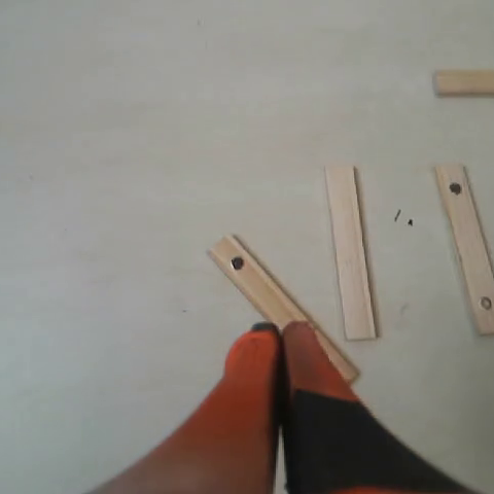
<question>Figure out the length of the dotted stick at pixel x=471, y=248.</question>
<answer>~4.3 inches</answer>
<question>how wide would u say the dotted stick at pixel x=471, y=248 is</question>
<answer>~0.8 inches</answer>
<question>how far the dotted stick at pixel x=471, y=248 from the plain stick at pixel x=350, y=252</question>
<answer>~3.0 inches</answer>
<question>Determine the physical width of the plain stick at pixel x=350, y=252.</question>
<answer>~0.8 inches</answer>
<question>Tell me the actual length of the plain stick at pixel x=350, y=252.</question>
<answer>~4.3 inches</answer>
